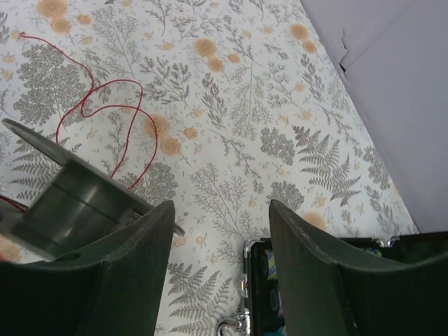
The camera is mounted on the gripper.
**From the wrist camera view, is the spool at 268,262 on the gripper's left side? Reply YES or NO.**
NO.

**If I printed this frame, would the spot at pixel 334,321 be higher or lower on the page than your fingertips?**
Lower.

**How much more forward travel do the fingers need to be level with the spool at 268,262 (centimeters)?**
5.4 centimetres.

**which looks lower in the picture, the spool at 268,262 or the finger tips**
The spool at 268,262.

